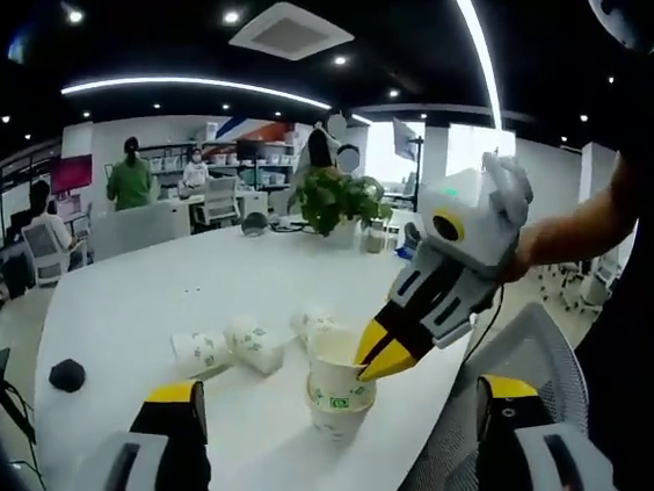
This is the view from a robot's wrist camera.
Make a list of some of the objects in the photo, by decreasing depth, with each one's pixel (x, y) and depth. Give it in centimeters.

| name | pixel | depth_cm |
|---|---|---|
| computer monitor | [246, 149] | 354.0 |
| white office chair | [219, 206] | 271.0 |
| computer monitor | [405, 139] | 201.7 |
| black round object | [254, 224] | 103.6 |
| green potted plant | [332, 201] | 80.4 |
| black round object | [445, 229] | 15.6 |

